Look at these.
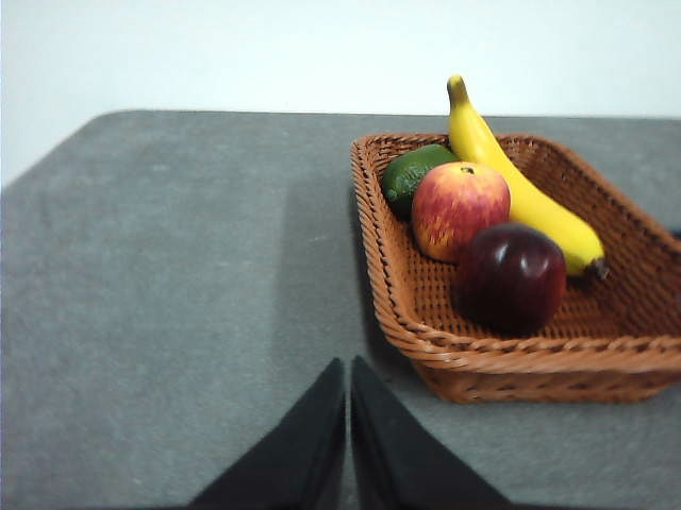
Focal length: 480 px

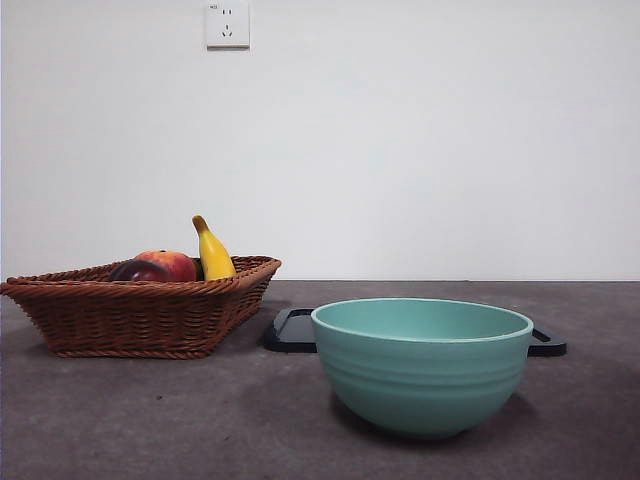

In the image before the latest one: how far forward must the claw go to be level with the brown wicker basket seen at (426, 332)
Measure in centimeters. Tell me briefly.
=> Around 8.8 cm to go.
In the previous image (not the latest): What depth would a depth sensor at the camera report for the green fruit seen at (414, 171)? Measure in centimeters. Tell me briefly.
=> Looks like 38.4 cm.
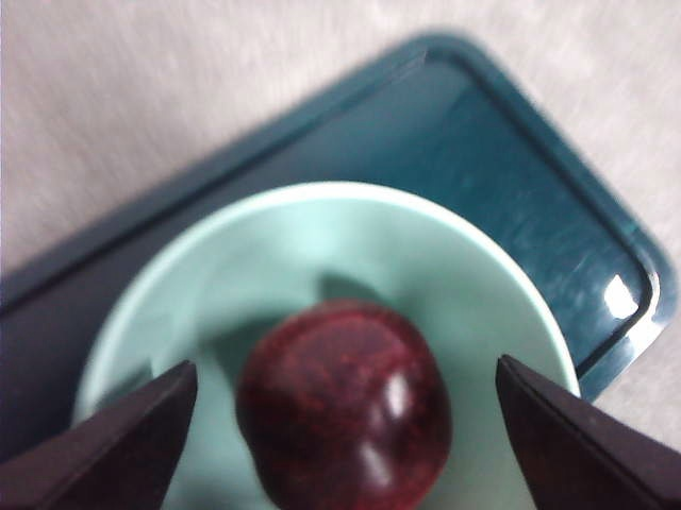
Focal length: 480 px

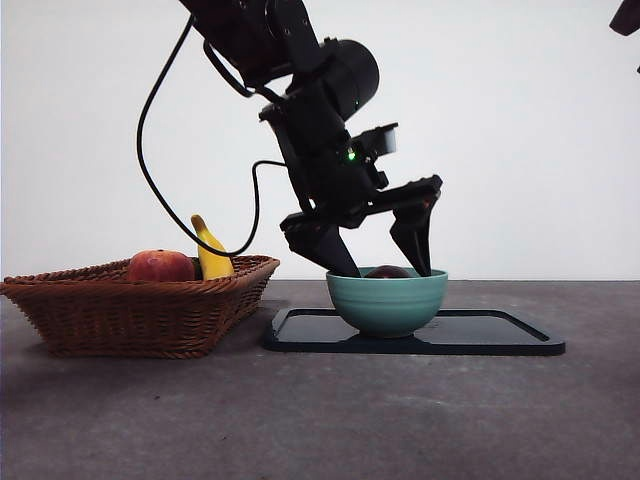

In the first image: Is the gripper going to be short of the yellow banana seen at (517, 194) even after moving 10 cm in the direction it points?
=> yes
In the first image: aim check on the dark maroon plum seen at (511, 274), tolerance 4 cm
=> no
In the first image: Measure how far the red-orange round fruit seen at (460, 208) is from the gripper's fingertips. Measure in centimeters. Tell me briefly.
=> 22.4 cm in a straight line.
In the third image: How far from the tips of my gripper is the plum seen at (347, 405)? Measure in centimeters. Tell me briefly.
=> Looks like 1.0 cm.
